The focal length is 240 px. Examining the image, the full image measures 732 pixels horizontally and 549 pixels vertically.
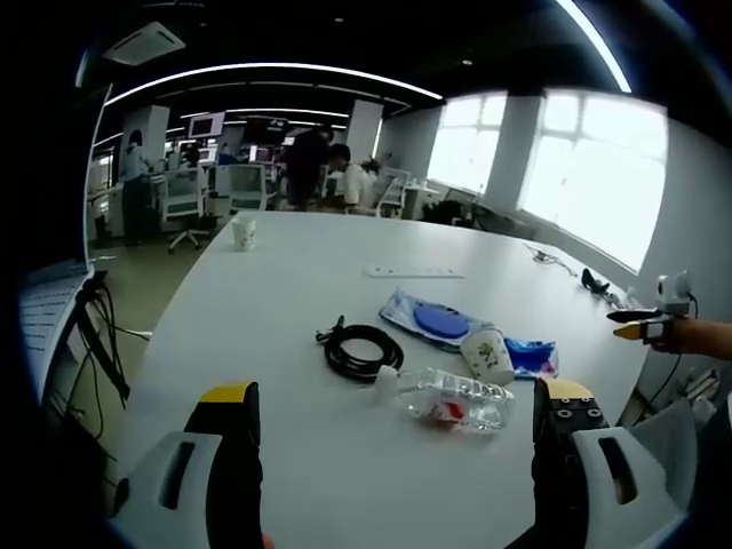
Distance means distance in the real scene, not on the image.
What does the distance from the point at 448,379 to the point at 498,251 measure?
949 mm

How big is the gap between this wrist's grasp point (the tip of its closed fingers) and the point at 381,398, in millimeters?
187

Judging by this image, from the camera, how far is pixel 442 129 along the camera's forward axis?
3881 mm

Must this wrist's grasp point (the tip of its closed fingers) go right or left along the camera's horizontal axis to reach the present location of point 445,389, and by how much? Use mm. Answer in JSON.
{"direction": "right", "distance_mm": 66}

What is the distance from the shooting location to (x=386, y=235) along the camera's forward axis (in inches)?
35.51

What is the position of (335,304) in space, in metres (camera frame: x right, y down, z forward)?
(-0.100, 0.044, 0.445)

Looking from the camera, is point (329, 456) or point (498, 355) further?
point (498, 355)

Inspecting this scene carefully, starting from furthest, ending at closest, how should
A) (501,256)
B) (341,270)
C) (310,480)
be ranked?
(501,256) > (341,270) > (310,480)

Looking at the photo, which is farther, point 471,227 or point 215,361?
point 471,227

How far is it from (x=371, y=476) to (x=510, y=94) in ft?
13.207

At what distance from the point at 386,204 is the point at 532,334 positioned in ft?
10.454

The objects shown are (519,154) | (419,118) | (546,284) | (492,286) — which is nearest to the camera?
(492,286)

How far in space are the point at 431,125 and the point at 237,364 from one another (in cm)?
520.3

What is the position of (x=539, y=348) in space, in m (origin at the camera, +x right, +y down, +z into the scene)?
(0.280, 0.124, 0.375)

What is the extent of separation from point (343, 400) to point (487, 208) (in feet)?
9.649

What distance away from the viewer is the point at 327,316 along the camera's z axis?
411 millimetres

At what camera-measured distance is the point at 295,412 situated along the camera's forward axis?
0.236 metres

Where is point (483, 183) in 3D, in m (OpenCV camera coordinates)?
(1.399, -1.450, 3.190)

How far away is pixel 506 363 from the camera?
30.1 cm

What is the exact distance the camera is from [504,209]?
282.3 cm

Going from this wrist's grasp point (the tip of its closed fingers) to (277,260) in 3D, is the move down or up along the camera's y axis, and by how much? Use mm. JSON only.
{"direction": "up", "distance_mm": 103}

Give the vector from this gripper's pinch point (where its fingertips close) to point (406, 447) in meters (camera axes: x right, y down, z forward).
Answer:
(0.022, 0.135, 0.100)

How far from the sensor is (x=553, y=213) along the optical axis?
7.217ft

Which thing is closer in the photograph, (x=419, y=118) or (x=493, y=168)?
(x=493, y=168)

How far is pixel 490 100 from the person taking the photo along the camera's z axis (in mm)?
2772

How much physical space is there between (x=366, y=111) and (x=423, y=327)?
18.976 ft

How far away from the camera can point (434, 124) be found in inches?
160.49
